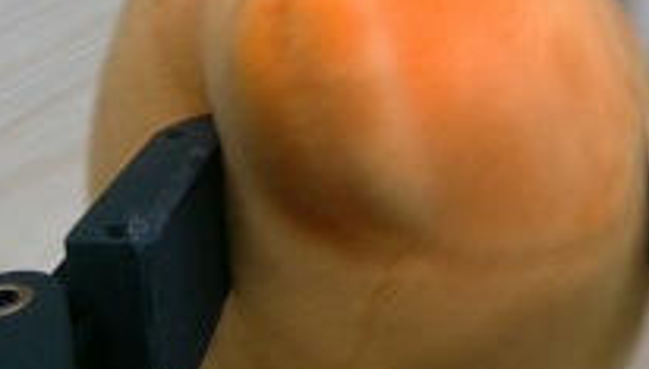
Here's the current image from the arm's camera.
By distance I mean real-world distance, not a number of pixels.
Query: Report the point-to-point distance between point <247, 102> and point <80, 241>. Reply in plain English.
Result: approx 2 centimetres
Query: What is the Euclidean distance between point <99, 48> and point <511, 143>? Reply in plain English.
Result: 25 centimetres
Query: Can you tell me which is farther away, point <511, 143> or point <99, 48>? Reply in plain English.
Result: Probably point <99, 48>.
